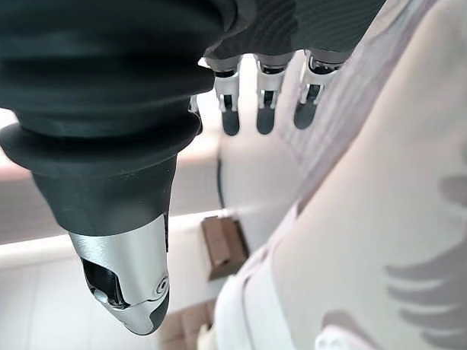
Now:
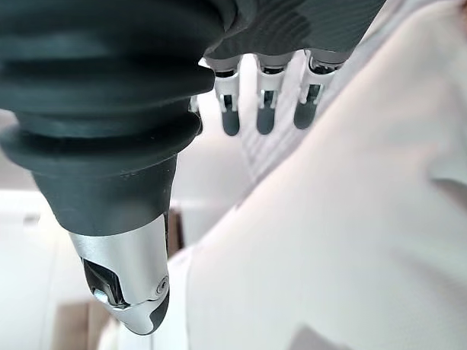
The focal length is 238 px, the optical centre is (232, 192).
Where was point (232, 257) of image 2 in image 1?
[312, 253]
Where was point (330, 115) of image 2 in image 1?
[373, 120]
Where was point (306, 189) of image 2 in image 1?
[367, 187]
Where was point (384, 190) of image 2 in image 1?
[436, 178]
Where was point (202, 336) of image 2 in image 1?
[299, 322]
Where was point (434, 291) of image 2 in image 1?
out of view
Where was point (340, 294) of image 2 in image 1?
[416, 267]
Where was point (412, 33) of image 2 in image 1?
[433, 29]
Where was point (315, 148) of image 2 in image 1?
[366, 152]
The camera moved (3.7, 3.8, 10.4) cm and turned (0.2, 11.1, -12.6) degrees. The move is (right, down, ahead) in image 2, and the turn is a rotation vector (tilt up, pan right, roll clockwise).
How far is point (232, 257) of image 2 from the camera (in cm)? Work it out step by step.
Match in image 1: (312, 253)
Lens distortion: small
With the camera's turn undone = (312, 253) rotated by (-0.2, -11.1, 12.6) degrees = (249, 262)
Shift in x = 249 - 232 = 17 px
Pixels from centre = 249 - 232 = 17 px
Depth = (focal length · move right - pixels from centre · move ahead) / shift = (238 · 3.7 - 17 · 10.4) / 17 = (880.6 - 176.8) / 17 = 703.8 / 17 = 41.4 cm
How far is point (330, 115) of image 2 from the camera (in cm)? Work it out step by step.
Match in image 1: (373, 120)
Lens distortion: small
With the camera's turn undone = (373, 120) rotated by (-0.2, -11.1, 12.6) degrees = (327, 152)
Shift in y = 152 - 115 = 37 px
Pixels from centre = 152 - 192 = -40 px
Depth = (focal length · move down - pixels from centre · move ahead) / shift = (238 · 3.8 - (-40) · 10.4) / 37 = (904.4 - (-416)) / 37 = 1320.4 / 37 = 35.7 cm
